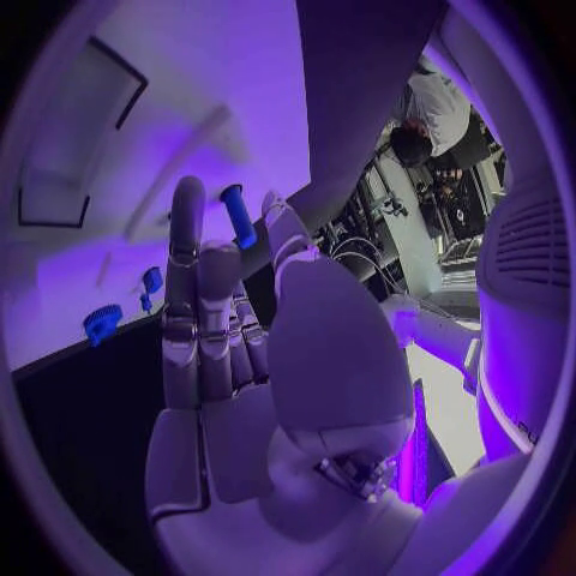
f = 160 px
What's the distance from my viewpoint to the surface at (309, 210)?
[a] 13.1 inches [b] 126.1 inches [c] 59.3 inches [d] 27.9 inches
a

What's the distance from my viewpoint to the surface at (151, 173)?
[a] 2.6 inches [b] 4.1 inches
a

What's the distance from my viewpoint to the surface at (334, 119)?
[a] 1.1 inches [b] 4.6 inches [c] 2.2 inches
b

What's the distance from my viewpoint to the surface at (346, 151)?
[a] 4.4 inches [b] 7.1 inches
b

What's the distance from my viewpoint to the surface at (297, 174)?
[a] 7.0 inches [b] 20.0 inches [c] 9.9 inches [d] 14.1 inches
a

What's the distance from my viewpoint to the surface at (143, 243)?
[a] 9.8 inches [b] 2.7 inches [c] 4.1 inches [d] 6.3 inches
c

